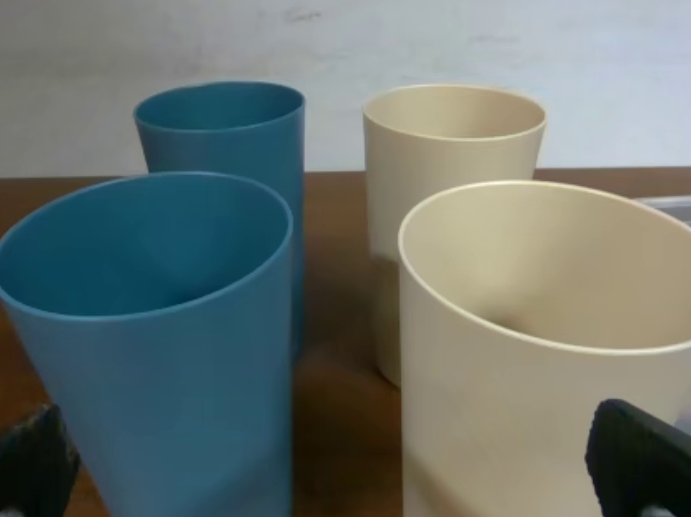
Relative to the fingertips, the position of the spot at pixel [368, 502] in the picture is lower.
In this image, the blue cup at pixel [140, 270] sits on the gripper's left.
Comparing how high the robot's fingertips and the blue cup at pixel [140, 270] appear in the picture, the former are lower.
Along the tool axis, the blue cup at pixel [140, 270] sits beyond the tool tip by 11 centimeters.
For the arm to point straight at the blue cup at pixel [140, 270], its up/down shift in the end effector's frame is 3 centimeters down.
